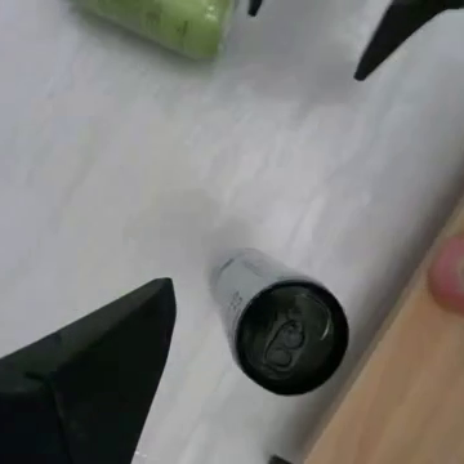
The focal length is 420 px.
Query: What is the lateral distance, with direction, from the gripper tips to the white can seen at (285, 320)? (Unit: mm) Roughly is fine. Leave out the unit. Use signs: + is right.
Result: -8
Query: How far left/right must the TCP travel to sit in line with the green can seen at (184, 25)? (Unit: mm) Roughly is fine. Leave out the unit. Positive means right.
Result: -74
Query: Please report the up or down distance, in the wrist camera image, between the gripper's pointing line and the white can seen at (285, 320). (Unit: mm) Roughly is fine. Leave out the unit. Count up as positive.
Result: -50
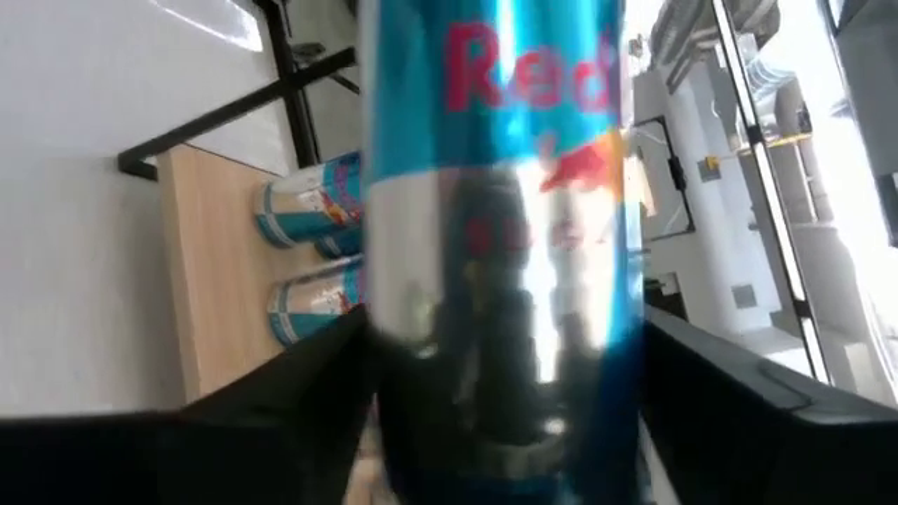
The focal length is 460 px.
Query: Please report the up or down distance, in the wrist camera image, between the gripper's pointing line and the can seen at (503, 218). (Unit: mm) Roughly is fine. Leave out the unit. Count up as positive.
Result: 35
